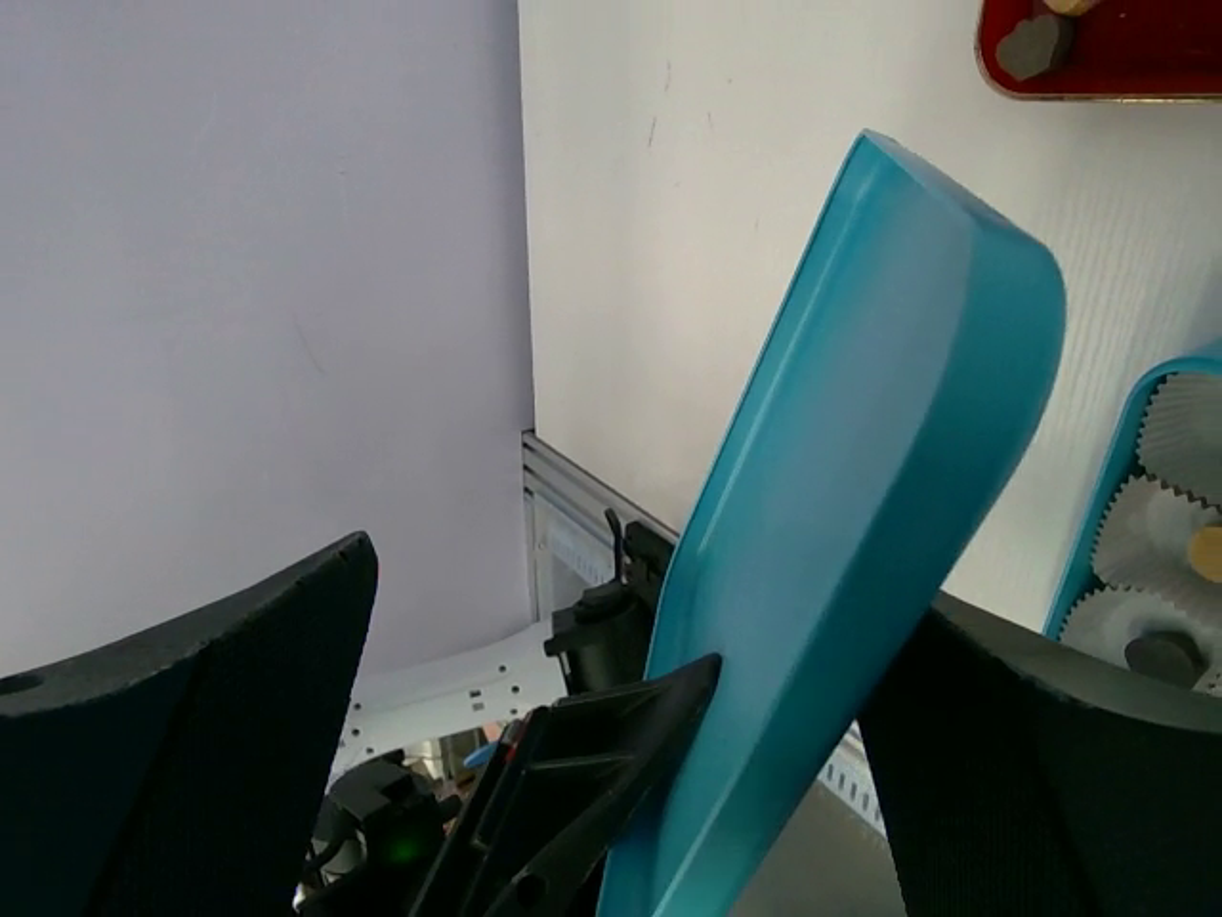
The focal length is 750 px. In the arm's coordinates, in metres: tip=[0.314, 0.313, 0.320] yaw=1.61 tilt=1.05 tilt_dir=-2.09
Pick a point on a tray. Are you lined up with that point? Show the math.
Tray: pixel (1138, 48)
Going straight down, the gripper lands at: (1148, 369)
Error right in the image ≈ -0.053 m
Error up in the image ≈ 0.112 m
Image right, in the arm's axes = (cos(yaw), sin(yaw)) = (cos(1.61), sin(1.61)) = (-0.039, 0.999)
Image up, in the arm's axes = (-sin(yaw), cos(yaw)) = (-0.999, -0.039)
Move = error right × image right + error up × image up = -0.053 × (-0.039, 0.999) + 0.112 × (-0.999, -0.039) = (-0.110, -0.057) m
New position = tip + move = (0.314, 0.313) + (-0.110, -0.057) = (0.204, 0.256) m
Length of the move = √((-0.110)² + (-0.057)²) = 0.124 m
Lined up (within 0.02 m)? 0.124 ≥ 0.02, so no
